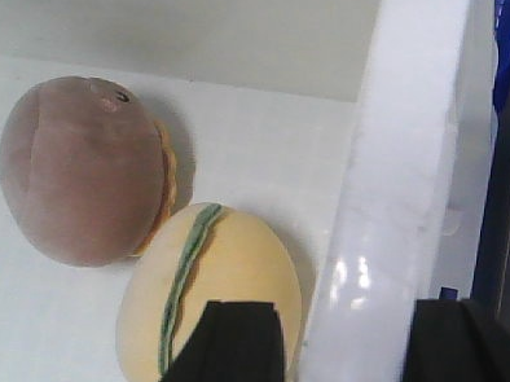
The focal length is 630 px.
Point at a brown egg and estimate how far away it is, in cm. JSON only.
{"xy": [86, 159], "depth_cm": 28.5}
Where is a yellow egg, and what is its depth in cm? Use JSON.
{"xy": [243, 263], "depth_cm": 26.7}
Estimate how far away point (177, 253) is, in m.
0.27
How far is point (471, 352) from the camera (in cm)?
9.2
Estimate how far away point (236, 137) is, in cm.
34.6
